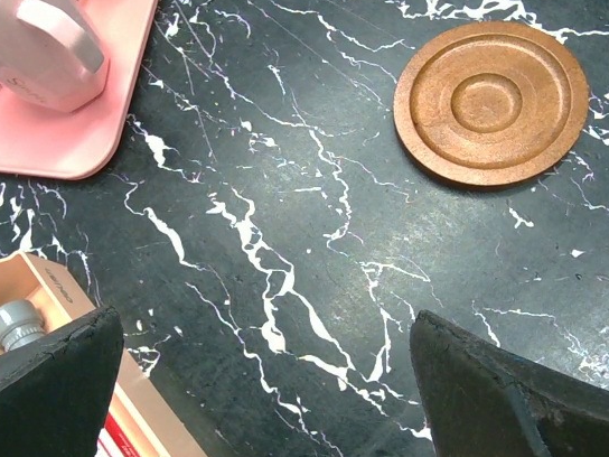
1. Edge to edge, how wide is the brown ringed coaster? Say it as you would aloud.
eleven centimetres
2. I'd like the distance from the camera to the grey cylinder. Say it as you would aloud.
thirty-one centimetres
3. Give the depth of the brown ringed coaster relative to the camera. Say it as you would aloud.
twenty-nine centimetres
